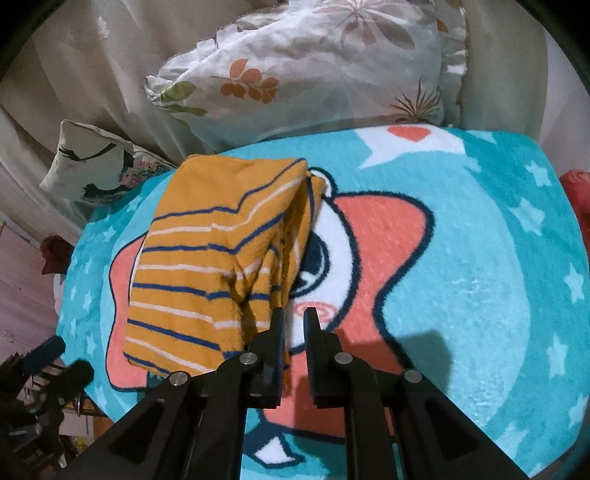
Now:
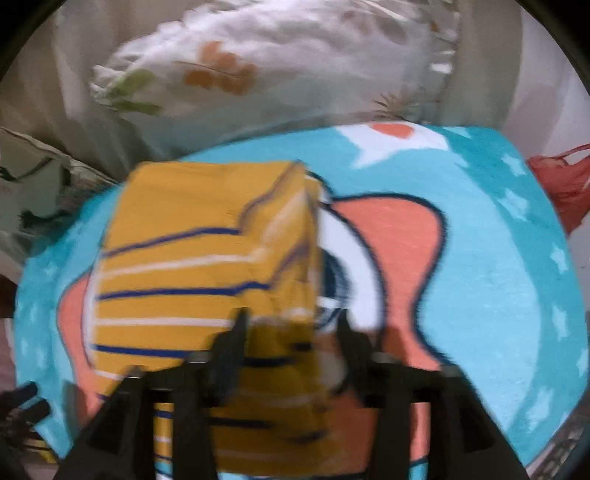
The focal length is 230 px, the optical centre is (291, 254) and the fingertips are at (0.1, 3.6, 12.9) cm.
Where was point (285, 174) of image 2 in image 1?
[285, 170]
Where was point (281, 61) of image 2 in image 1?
[297, 74]
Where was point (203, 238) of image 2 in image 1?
[207, 218]
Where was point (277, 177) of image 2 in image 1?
[279, 172]
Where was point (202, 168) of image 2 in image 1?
[230, 162]
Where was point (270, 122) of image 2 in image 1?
[298, 124]
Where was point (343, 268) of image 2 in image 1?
[328, 252]
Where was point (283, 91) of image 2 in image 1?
[303, 98]
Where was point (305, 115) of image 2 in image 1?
[328, 118]
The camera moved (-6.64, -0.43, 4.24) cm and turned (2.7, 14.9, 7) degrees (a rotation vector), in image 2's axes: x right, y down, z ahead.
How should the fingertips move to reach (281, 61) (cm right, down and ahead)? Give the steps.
Same point in image 1: (297, 74)
Lens distortion: large, but it mostly cancels out here
With the camera's turn undone = (297, 74) rotated by (-2.7, -14.9, -7) degrees = (215, 89)
Disparity in x = 215 − 281 = -66 px
Pixels from centre = 215 − 291 = -76 px
Depth = (focal length × move right − pixels from centre × move ahead) / disparity = (230 × (-6.64) − (-76) × 4.24) / (-66) = (-1527.2 − (-322.24)) / (-66) = -1204.96 / (-66) = 18.3 cm
Right of the camera ≈ -1.0 cm
Down from the camera ≈ -20.8 cm
Offset = (right, down, depth) − fingertips = (-1.0, -20.8, 18.3) − (0.1, 3.6, 12.9) = (-1.1, -24.4, 5.4) cm
Between the fingers? no
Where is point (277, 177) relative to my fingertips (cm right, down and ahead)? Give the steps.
Same point in image 1: (279, 172)
Lens distortion: small
With the camera's turn undone = (279, 172) rotated by (-2.7, -14.9, -7) degrees = (208, 186)
Disparity in x = 208 − 277 = -69 px
Pixels from centre = 208 − 291 = -83 px
Depth = (focal length × move right − pixels from centre × move ahead) / disparity = (230 × (-6.64) − (-83) × 4.24) / (-69) = (-1527.2 − (-351.92)) / (-69) = -1175.28 / (-69) = 17.0 cm
Right of the camera ≈ -1.1 cm
Down from the camera ≈ -5.9 cm
Offset = (right, down, depth) − fingertips = (-1.1, -5.9, 17.0) − (0.1, 3.6, 12.9) = (-1.2, -9.5, 4.1) cm
Between the fingers? no
